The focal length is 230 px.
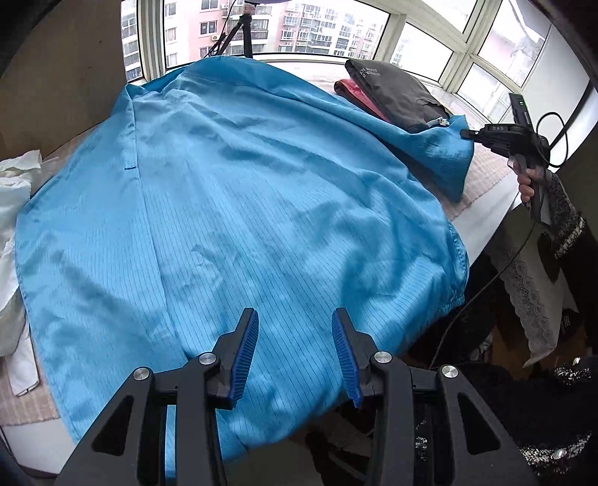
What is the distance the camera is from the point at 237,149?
28.4 cm

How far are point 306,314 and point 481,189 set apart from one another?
51.9 cm

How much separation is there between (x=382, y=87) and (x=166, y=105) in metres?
0.424

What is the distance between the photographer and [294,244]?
0.236 metres

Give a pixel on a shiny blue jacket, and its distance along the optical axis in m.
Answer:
(243, 209), 0.246 m

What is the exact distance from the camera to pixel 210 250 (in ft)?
0.714

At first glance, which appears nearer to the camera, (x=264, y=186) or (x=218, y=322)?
(x=218, y=322)

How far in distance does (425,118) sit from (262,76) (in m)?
0.325

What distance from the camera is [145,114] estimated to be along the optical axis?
30.3cm

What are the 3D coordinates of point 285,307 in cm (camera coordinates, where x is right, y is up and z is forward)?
(-1.0, -5.0, 20.6)

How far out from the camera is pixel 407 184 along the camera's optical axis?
0.297 metres

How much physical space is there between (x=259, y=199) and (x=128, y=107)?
14.60 inches

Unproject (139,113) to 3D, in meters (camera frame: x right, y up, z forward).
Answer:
(-0.299, 0.266, 0.301)

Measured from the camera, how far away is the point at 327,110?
12.95 inches

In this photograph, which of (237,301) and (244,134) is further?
(244,134)

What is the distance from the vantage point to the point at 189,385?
0.060 metres

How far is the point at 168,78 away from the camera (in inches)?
13.76

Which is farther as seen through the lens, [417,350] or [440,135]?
[417,350]
